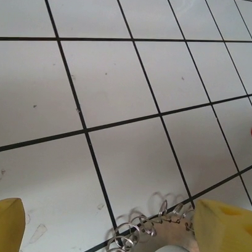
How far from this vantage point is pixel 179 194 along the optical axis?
0.887 ft

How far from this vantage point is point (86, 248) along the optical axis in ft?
0.655

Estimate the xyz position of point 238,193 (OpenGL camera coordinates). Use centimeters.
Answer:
(14.2, -8.6, -32.3)

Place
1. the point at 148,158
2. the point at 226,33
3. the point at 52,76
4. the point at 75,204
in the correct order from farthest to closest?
1. the point at 226,33
2. the point at 148,158
3. the point at 52,76
4. the point at 75,204

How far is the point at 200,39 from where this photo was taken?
385mm

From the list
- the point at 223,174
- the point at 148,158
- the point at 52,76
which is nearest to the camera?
the point at 52,76

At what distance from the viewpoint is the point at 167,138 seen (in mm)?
286

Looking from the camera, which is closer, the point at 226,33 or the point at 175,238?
the point at 175,238

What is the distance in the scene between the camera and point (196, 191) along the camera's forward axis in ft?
0.935

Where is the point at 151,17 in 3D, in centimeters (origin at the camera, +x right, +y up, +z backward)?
(3.6, 15.0, -33.8)

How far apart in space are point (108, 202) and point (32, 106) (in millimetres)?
111

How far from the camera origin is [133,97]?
27.6cm

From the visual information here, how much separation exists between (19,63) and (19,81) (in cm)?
1.8

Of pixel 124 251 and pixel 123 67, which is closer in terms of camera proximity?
pixel 124 251

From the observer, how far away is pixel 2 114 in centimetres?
19.3

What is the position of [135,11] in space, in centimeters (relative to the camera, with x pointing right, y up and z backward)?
(1.2, 15.1, -32.2)

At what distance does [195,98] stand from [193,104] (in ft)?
0.041

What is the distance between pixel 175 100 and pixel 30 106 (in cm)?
17.9

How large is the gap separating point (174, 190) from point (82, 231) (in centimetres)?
11.2

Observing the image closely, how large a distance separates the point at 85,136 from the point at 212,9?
35.2 cm

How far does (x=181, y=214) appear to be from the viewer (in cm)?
26.2

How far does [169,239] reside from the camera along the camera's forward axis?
9.57 inches

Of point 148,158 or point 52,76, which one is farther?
point 148,158
